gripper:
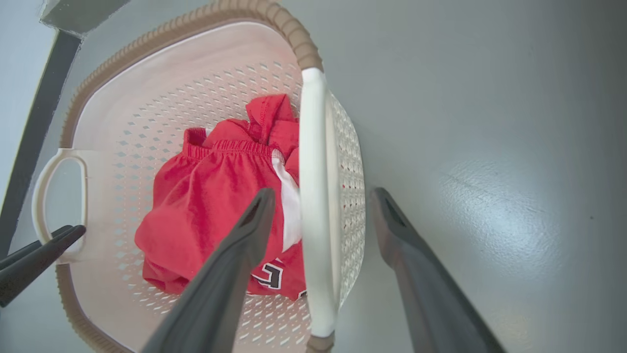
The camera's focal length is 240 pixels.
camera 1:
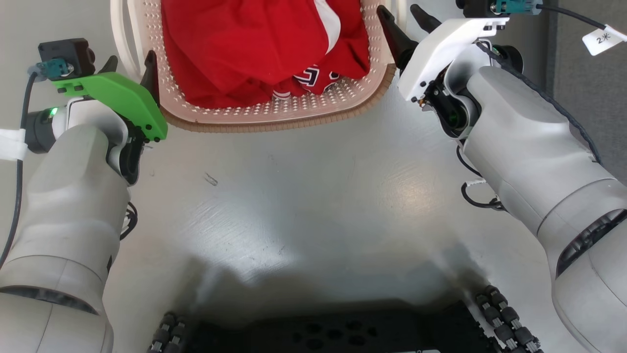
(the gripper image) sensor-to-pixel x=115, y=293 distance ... 0.221 m.
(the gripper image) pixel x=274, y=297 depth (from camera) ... 0.221 m.
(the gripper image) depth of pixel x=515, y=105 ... 0.179 m.
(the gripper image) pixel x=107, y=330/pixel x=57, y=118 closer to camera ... Pixel x=107, y=330.
